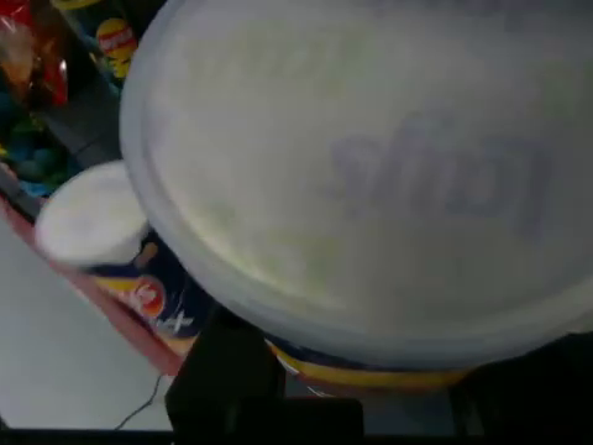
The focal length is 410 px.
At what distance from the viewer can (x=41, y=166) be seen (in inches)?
19.72

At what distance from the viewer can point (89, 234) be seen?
0.738 feet

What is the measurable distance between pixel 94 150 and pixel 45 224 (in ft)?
1.43

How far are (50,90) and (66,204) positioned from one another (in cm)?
62.9

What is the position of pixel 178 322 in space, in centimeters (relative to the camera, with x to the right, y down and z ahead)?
(-7.7, 6.6, 27.3)

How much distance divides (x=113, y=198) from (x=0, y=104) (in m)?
0.31

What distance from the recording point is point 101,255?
0.21 meters

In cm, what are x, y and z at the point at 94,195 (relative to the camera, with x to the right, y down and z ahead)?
(-11.6, -1.5, 24.2)

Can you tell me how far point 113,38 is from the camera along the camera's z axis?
1.654 ft

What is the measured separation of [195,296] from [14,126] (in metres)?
0.34

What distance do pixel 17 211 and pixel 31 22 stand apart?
1.060ft

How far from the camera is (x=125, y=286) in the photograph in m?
0.23

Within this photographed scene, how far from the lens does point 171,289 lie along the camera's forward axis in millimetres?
250

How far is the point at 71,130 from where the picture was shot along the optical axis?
2.251 feet

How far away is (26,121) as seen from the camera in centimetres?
47.2

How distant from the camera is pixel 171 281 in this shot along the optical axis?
0.25 metres

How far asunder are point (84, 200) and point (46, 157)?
12.54 inches

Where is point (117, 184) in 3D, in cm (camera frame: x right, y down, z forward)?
(-10.3, -2.2, 24.2)
